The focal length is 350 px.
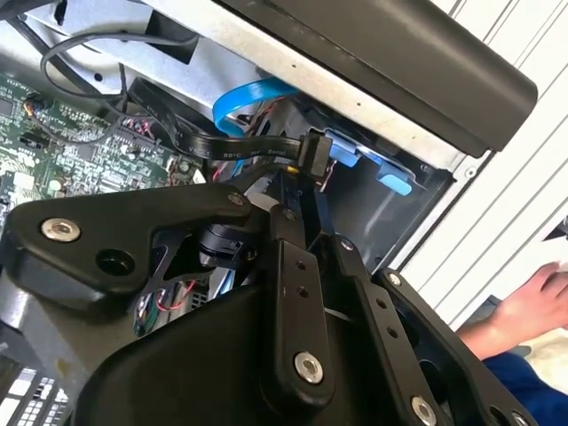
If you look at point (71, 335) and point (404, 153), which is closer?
point (71, 335)

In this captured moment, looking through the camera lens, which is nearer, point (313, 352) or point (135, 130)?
point (313, 352)

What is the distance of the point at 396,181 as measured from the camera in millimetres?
156

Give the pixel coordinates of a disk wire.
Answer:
(240,149)

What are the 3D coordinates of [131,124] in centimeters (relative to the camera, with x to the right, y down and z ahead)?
(-11.3, -6.5, 26.3)

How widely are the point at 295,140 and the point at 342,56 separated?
0.110 feet

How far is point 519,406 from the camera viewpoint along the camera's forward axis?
85mm

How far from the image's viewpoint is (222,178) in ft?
0.74

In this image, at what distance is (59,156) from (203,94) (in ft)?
0.52

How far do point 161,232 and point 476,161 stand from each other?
0.13 metres

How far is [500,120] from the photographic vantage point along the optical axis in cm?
14.0

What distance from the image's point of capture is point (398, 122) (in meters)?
0.14

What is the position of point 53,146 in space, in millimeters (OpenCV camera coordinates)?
(-176, -50, 268)

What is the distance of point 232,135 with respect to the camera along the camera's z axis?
17.3 cm

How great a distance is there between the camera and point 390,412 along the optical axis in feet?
0.22

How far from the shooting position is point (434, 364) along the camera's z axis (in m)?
0.10

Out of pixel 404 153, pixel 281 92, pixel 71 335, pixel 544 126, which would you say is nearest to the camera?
pixel 71 335

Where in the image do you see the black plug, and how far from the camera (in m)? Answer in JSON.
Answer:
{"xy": [312, 153], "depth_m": 0.121}

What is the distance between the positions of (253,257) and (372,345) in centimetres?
4.8
